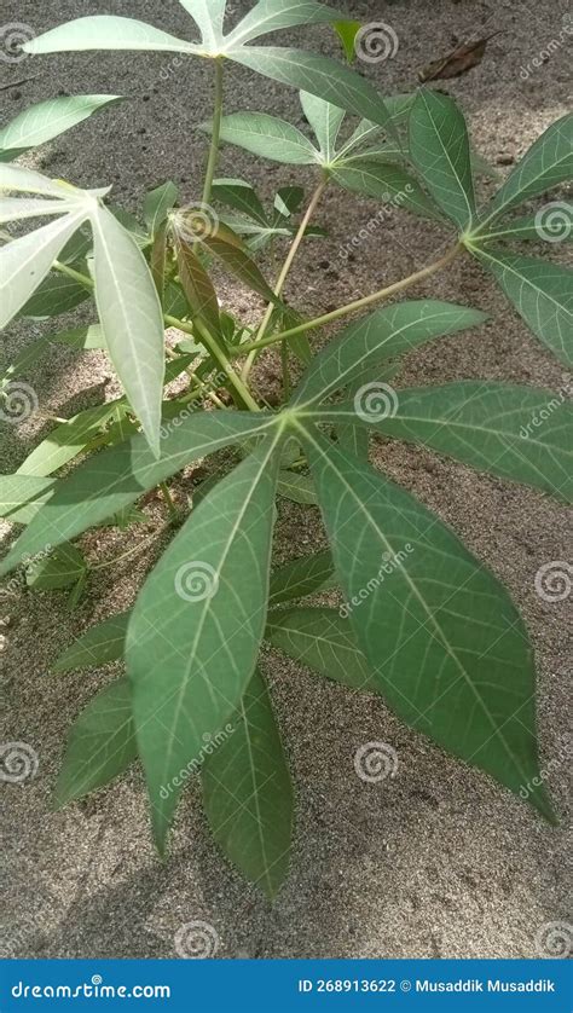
Operator: Who's closer to the camera, the plant stem near <356, 305> or the spot at pixel <416, 29>? Tell me briefly.
Robot: I'd say the plant stem near <356, 305>.
Operator: Who's closer to the camera, the spot at pixel <458, 403> or the dry brown leaf fragment? Tell me briefly.
Robot: I'd say the spot at pixel <458, 403>.
Operator: Who's closer to the camera, the spot at pixel <432, 129> or the green cassava leaf near <202, 626>? Tell me briefly.
Robot: I'd say the green cassava leaf near <202, 626>.
Operator: What is the depth value of the spot at pixel <334, 503>? Tell me briefly.
Robot: About 18.8 inches from the camera.
Operator: Report the point-to-point distance between the green cassava leaf near <202, 626> and the dry brown leaf fragment near <456, 61>. Tell me briefly.
Robot: It comes to 24.5 inches.
Operator: Calculate the distance from the spot at pixel <458, 403> to the plant stem near <356, 305>. Tell me briefly.
Robot: Looks like 5.0 inches.
